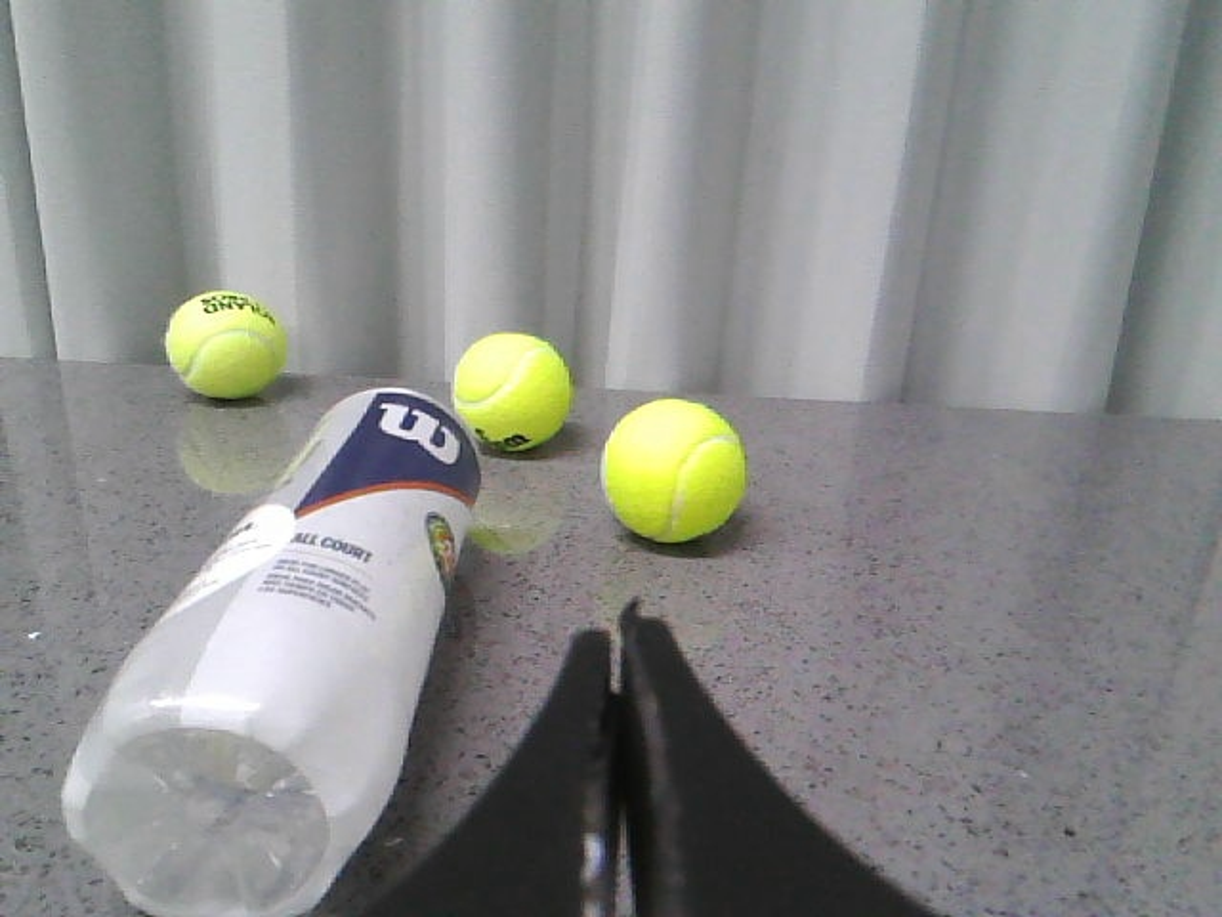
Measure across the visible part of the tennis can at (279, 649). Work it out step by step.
Real size ≈ 7.1 cm
Opposite edges: (190, 583), (407, 743)
Size in pixels = √((407 − 190)² + (743 − 583)²) = 270 px
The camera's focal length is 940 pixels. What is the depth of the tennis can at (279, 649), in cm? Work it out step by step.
Distance = focal length × real size ÷ size in pixels = 940 × 7.1 ÷ 270 = 24.7 cm
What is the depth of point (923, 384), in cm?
70.0
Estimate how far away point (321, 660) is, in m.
0.23
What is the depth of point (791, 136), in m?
0.63
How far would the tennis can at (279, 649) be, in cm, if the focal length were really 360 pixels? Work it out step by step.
Distance = focal length × real size ÷ size in pixels = 360 × 7.1 ÷ 270 = 9.5 cm
